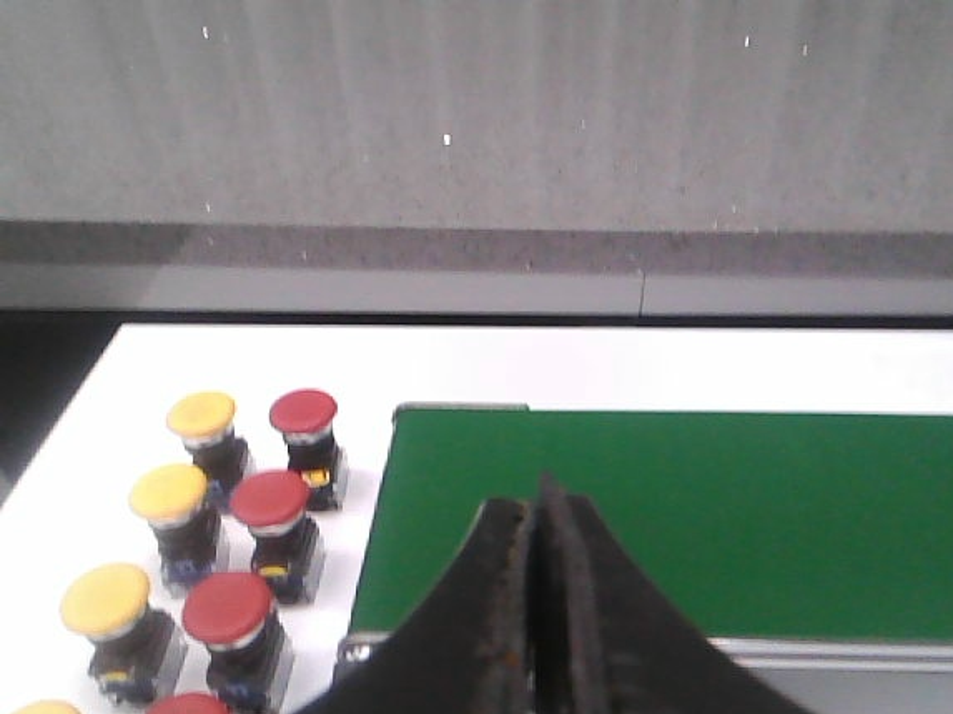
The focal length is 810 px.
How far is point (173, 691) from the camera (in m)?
0.41
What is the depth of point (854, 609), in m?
0.37
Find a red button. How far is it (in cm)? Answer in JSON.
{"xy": [230, 603], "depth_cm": 37.0}
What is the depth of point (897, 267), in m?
0.61
